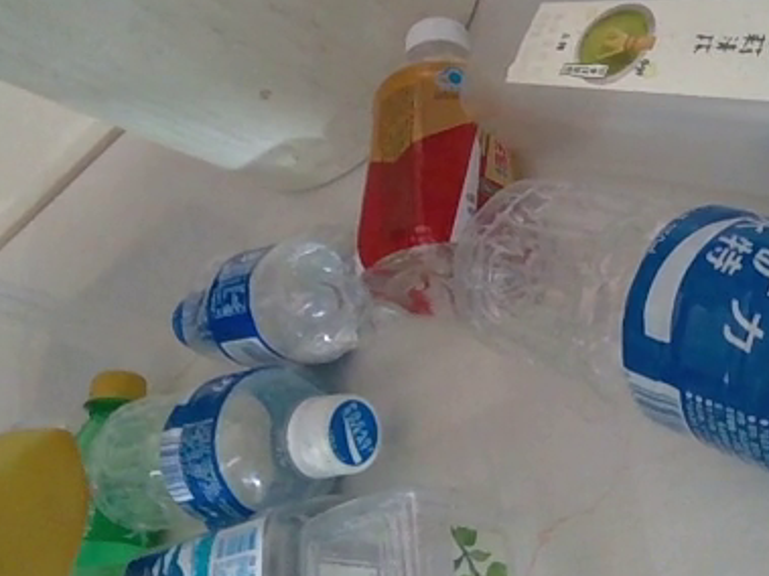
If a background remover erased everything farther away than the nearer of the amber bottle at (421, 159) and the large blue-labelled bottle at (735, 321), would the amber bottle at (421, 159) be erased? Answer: yes
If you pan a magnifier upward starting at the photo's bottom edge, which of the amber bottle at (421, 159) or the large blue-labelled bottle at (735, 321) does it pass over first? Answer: the large blue-labelled bottle
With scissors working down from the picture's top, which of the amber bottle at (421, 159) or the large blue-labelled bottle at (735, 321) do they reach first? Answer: the amber bottle
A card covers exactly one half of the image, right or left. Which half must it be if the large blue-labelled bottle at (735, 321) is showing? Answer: left
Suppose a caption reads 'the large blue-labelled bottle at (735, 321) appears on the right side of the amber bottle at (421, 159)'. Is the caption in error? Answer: no
